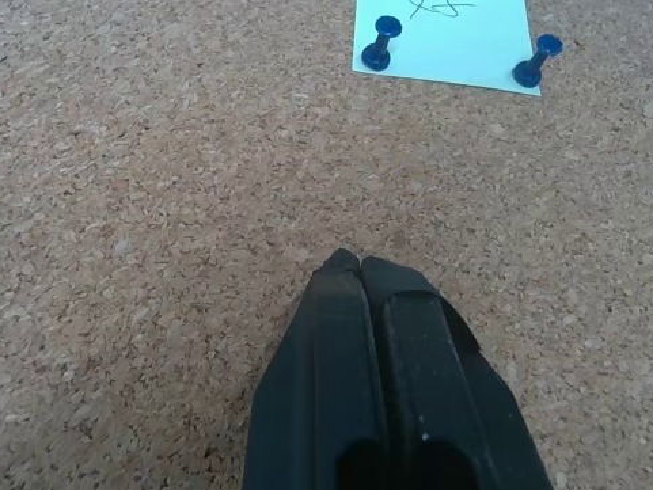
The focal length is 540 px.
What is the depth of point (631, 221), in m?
0.124
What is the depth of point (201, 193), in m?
0.115
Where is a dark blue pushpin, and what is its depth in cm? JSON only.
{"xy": [375, 54], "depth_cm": 14.1}
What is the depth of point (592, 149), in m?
0.135
